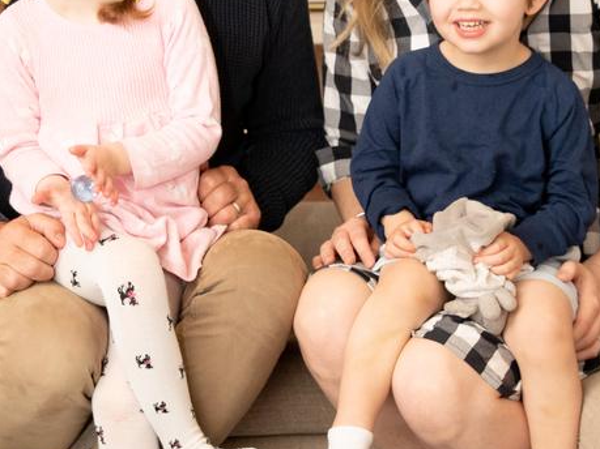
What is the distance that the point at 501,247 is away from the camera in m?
1.85

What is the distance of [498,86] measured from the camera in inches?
76.7

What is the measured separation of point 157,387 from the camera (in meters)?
1.80

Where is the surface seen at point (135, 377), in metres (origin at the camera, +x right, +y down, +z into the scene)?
(-0.19, 0.17, 1.80)

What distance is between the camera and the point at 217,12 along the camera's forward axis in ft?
7.22

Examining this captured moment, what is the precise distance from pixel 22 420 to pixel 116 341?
0.14 metres

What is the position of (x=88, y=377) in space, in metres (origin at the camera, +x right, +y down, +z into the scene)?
(-0.24, 0.18, 1.81)

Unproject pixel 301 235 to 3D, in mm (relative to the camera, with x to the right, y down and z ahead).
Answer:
(2, 17, 2441)

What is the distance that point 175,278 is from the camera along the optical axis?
1.97 m

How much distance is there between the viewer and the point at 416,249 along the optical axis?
6.28ft

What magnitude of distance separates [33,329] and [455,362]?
1.58 feet

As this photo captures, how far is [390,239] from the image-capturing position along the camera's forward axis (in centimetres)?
194

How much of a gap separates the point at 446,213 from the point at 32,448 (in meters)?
0.56

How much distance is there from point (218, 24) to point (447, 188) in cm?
45

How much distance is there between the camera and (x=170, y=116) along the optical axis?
201 cm

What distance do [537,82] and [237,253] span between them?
1.37 feet

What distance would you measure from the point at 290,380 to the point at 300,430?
0.06 meters

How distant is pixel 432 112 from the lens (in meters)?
1.97
